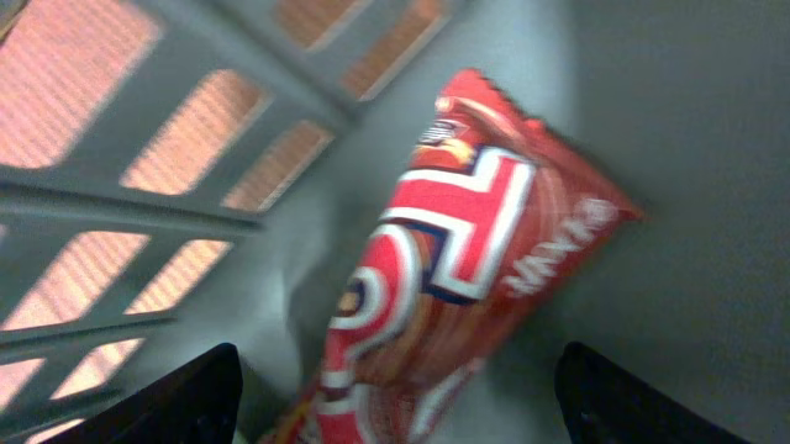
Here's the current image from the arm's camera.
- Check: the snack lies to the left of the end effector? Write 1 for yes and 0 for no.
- 0
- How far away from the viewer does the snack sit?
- Roughly 9.0 centimeters.
